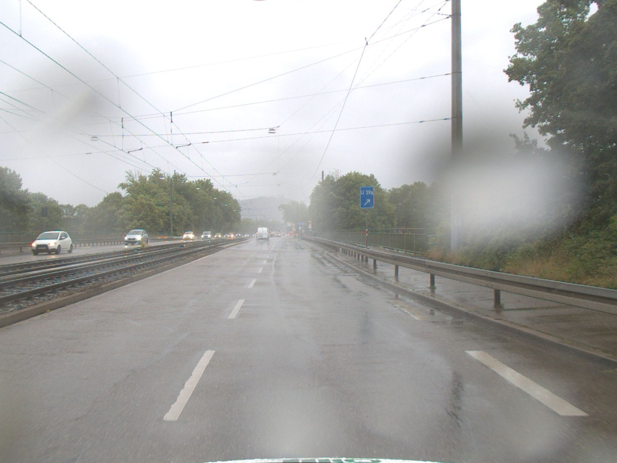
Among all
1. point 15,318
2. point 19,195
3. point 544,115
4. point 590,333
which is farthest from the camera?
point 19,195

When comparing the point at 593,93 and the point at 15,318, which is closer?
the point at 15,318

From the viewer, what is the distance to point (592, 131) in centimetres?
1662

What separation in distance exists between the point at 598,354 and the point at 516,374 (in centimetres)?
146

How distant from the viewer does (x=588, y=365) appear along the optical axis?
23.7 ft

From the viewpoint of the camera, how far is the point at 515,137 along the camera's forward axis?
25399 millimetres

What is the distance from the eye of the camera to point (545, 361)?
748cm

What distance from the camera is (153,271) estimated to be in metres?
20.7

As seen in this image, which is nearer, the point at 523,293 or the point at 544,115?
the point at 523,293

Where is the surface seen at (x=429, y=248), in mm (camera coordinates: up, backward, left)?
(-808, -30569, -5932)

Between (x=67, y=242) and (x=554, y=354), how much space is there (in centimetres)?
4076

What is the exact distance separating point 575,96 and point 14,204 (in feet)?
165

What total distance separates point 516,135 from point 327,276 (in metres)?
9.77

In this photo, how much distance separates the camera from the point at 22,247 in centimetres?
4511

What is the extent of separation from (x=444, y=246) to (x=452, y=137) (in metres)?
4.58

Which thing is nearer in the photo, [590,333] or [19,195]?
[590,333]

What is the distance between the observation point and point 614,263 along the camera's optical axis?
1466 cm

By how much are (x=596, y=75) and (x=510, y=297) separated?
21.0 feet

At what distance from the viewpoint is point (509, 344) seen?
8.55 meters

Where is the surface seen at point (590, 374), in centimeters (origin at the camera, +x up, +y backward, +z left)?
(-148, -684, -307)

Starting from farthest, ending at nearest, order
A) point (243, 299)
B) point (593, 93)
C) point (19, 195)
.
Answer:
point (19, 195)
point (593, 93)
point (243, 299)

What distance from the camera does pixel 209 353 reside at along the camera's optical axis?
25.0ft

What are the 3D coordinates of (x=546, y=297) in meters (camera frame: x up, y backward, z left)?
(-0.99, -9.92, -3.77)
